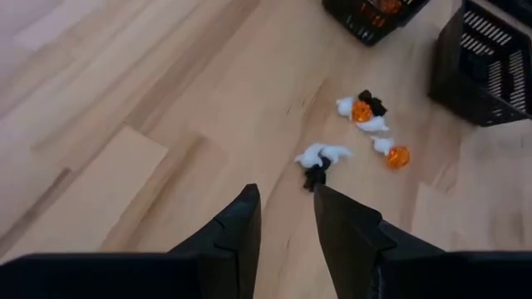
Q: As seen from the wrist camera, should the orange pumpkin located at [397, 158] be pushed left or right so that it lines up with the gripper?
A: left
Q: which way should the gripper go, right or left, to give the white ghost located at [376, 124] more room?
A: left
